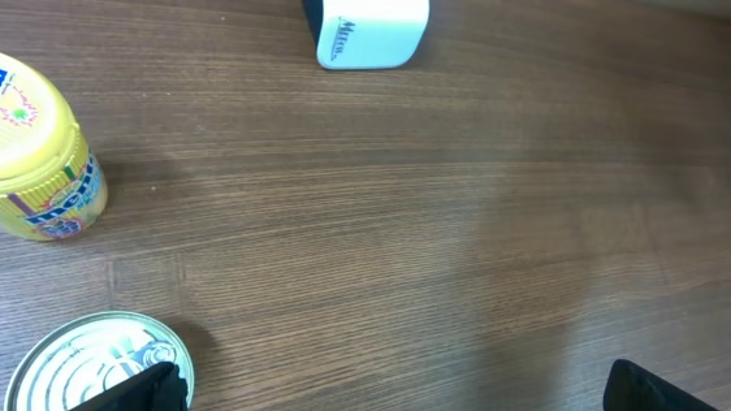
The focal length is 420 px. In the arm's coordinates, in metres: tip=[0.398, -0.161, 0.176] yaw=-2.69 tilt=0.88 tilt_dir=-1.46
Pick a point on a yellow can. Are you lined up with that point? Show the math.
Yellow can: pixel (40, 176)
Going straight down, the gripper lands at: (278, 386)
Offset right in the picture ≈ -0.117 m
Offset up in the picture ≈ 0.080 m
Picture right, in the arm's axes = (cos(yaw), sin(yaw)) = (cos(-2.69), sin(-2.69)) = (-0.900, -0.436)
Picture up, in the arm's axes = (-sin(yaw), cos(yaw)) = (0.436, -0.900)
Move = offset right × picture right + offset up × picture up = -0.117 × (-0.900, -0.436) + 0.080 × (0.436, -0.900) = (0.140, -0.021) m
Goal = tip + move = (0.398, -0.161) + (0.140, -0.021) = (0.538, -0.182) m
Distance to move = √(0.140² + (-0.021)²) = 0.142 m
Lined up (within 0.02 m)? 0.142 ≥ 0.02, so no
